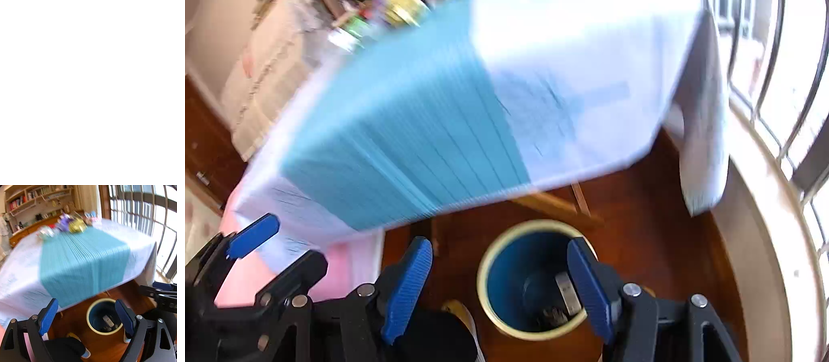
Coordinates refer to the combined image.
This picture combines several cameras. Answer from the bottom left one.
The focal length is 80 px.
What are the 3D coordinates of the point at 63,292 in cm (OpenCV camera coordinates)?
(-5.4, 4.2, 17.1)

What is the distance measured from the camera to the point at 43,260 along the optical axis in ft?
0.517

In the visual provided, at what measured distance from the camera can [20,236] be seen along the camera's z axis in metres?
0.782

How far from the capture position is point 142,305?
65.5 centimetres

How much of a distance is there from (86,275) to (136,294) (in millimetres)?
806

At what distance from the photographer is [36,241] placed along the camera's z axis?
27.2 cm

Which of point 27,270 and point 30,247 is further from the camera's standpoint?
point 30,247

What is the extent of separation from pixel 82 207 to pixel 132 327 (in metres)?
1.302

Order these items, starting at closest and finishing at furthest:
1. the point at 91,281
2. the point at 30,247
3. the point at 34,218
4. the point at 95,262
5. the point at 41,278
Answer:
the point at 41,278
the point at 95,262
the point at 91,281
the point at 30,247
the point at 34,218

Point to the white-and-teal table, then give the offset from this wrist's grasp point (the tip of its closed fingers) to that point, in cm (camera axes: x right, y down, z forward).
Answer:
(82,256), offset (-0.6, -7.4, 2.4)

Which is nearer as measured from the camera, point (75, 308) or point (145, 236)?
point (145, 236)

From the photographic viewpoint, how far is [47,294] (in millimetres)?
155

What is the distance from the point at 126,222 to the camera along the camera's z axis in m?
0.698

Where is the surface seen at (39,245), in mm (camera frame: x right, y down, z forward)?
(-160, -95, 228)

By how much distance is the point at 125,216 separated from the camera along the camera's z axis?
664 mm

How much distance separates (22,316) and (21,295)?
0.313ft

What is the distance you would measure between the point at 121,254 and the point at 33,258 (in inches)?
8.24

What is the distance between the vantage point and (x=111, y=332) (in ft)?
1.163
